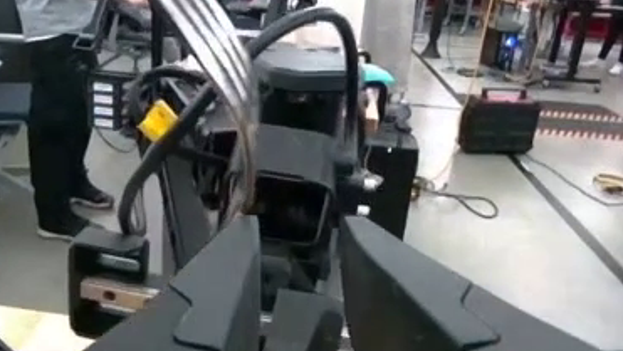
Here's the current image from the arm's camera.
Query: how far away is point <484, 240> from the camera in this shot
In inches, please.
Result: roughly 111.8 in
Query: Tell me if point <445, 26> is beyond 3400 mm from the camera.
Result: yes
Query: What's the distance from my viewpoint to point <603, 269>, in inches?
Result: roughly 106.4 in
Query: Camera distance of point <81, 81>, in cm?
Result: roughly 202.0 cm
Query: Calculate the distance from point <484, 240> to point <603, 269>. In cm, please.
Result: roughly 52.1 cm
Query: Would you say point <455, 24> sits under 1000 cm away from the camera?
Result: yes
